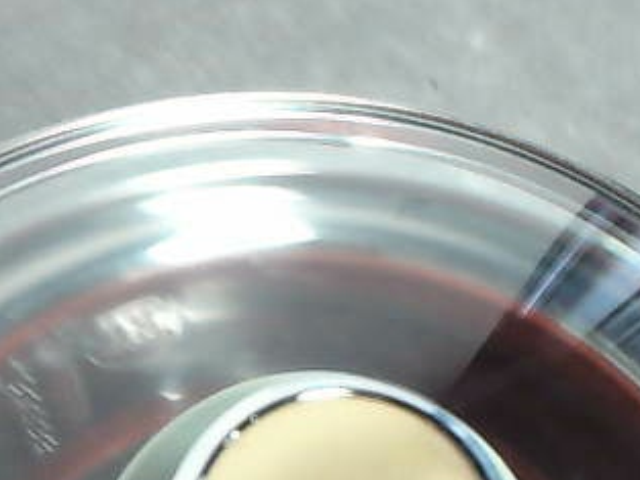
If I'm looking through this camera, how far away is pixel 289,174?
21.5cm.

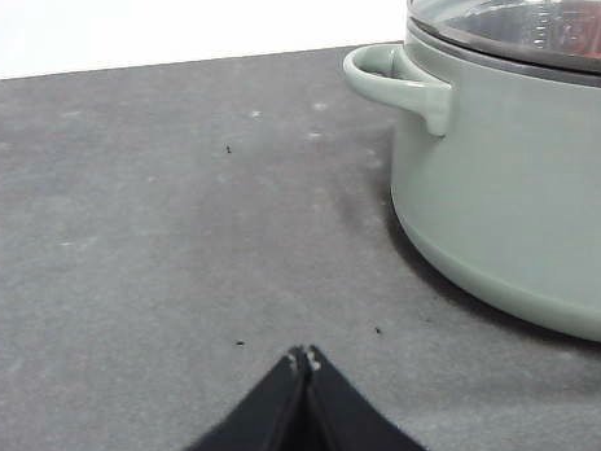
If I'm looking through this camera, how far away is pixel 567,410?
25.8cm.

